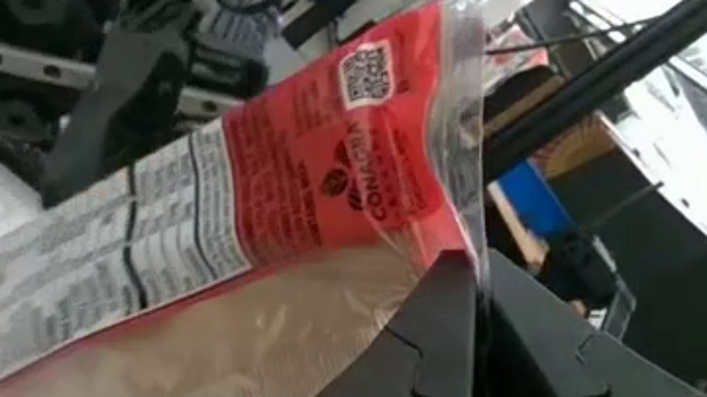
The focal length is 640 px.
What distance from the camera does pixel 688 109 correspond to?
13.140 ft

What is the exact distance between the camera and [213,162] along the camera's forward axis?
146 mm

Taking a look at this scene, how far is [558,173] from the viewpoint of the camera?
386.8 cm

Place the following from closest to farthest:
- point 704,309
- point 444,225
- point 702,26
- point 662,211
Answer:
point 444,225 → point 702,26 → point 704,309 → point 662,211

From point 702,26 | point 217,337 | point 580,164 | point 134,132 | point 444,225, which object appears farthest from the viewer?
point 580,164

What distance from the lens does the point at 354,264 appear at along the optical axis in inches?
4.79

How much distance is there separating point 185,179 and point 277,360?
49mm

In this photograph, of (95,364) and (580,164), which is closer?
(95,364)

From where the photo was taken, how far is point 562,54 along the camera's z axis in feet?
15.41

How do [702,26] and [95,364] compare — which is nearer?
[95,364]

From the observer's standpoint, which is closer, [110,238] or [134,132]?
[110,238]

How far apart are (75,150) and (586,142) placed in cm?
400.4

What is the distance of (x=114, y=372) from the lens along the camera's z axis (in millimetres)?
145

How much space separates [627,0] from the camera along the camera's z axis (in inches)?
166.52

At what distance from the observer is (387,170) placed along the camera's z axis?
11.8cm

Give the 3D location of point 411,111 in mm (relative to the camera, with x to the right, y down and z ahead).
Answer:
(11, -16, 117)

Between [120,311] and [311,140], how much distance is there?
5.9 cm

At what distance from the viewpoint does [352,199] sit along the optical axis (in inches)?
4.77

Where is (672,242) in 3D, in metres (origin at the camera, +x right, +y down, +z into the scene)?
(1.652, 0.230, 3.164)

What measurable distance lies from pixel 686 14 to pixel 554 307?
0.62 meters

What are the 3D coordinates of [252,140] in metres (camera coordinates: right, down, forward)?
(-0.022, -0.013, 0.141)

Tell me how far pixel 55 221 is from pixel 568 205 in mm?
3721

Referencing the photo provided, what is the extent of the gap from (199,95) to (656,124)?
4482mm
